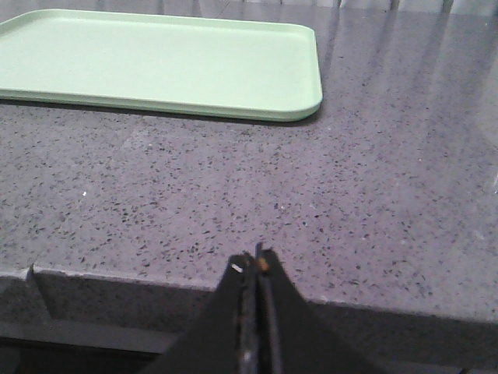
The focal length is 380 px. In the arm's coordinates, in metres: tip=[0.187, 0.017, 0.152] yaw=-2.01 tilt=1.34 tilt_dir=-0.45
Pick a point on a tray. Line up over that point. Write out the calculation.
Tray: pixel (156, 63)
Where the gripper would land: (255, 370)
Error right in the image ~ -0.095 m
Error up in the image ~ 0.317 m
Image right, in the arm's axes = (cos(yaw), sin(yaw)) = (cos(-2.01), sin(-2.01)) = (-0.425, -0.905)
Image up, in the arm's axes = (-sin(yaw), cos(yaw)) = (0.905, -0.425)
Move = error right * image right + error up * image up = -0.095 * (-0.425, -0.905) + 0.317 * (0.905, -0.425) = (0.327, -0.049) m
Goal = tip + move = (0.187, 0.017) + (0.327, -0.049) = (0.514, -0.032) m
Distance to move = sqrt(0.327**2 + (-0.049)**2) = 0.331 m
Lined up before the move (within 0.02 m)? 0.331 >= 0.02, so no
